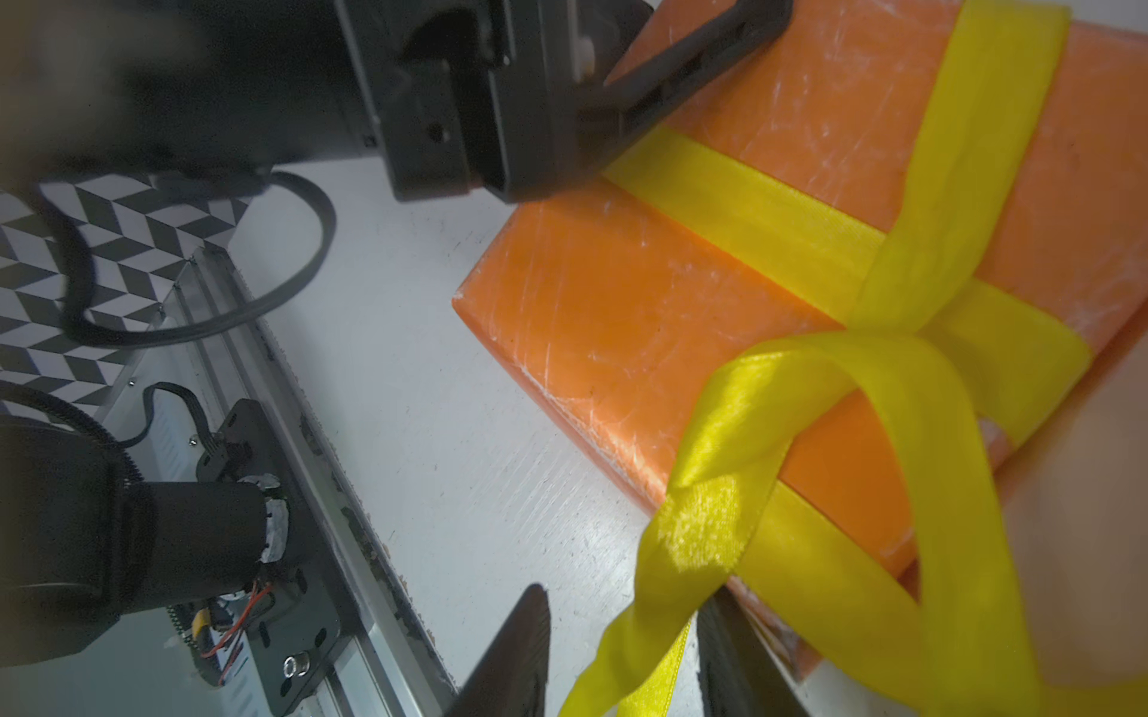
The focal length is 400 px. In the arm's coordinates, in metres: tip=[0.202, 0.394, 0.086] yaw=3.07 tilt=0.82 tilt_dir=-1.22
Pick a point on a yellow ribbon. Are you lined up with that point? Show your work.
Yellow ribbon: pixel (776, 229)
Going straight down, the gripper lands at: (618, 603)
Error right in the picture ≈ 0.042 m
Error up in the picture ≈ 0.080 m
Picture right, in the arm's axes = (cos(yaw), sin(yaw)) = (cos(3.07), sin(3.07)) = (-0.997, 0.072)
Picture up, in the arm's axes = (-sin(yaw), cos(yaw)) = (-0.072, -0.997)
Move = error right × picture right + error up × picture up = 0.042 × (-0.997, 0.072) + 0.080 × (-0.072, -0.997) = (-0.048, -0.077) m
Goal = tip + move = (0.202, 0.394) + (-0.048, -0.077) = (0.154, 0.317) m
Length of the move = √((-0.048)² + (-0.077)²) = 0.091 m
Lined up (within 0.02 m)? 0.091 ≥ 0.02, so no
